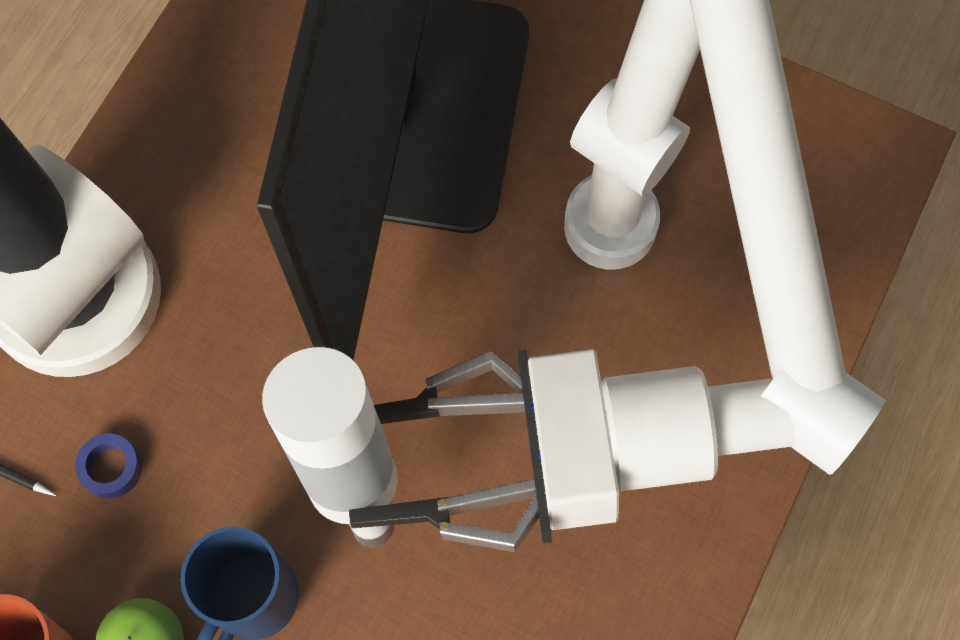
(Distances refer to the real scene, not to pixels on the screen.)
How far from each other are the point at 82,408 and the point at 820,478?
111.1 centimetres

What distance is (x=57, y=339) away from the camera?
109.1 cm

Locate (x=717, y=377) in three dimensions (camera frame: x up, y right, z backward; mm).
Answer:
(-47, 194, -1114)

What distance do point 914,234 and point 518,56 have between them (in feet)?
3.275

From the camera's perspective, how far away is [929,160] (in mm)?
1175

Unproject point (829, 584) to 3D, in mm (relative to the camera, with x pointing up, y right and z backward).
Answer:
(-355, 468, -1829)

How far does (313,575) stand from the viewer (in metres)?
1.065

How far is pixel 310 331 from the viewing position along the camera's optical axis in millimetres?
862

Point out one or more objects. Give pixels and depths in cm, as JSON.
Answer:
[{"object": "monitor", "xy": [361, 135], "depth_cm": 89.7}, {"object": "bottle", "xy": [332, 436], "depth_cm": 77.1}]

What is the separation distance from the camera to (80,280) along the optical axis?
1.016 meters

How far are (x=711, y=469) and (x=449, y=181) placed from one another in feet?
1.339

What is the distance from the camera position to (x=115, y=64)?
6.844ft

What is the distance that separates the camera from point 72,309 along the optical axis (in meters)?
1.025

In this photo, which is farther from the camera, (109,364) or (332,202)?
(109,364)

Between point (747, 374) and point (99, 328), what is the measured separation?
1.724 feet

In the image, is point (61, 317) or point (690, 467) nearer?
point (690, 467)

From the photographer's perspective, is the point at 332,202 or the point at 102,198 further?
the point at 102,198

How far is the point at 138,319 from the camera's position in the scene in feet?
3.605
